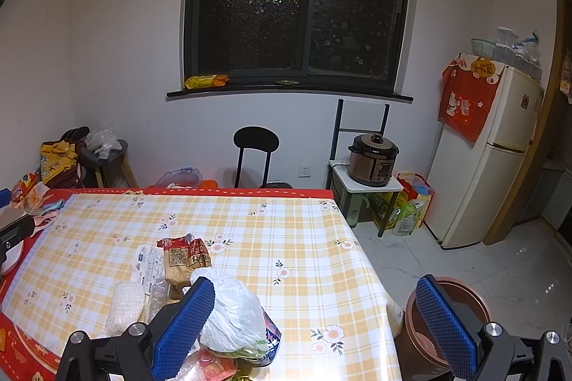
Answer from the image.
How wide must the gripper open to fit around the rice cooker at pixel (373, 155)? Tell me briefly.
Best guess: 0.254 meters.
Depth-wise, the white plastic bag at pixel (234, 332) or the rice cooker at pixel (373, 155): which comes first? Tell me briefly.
I'd say the white plastic bag.
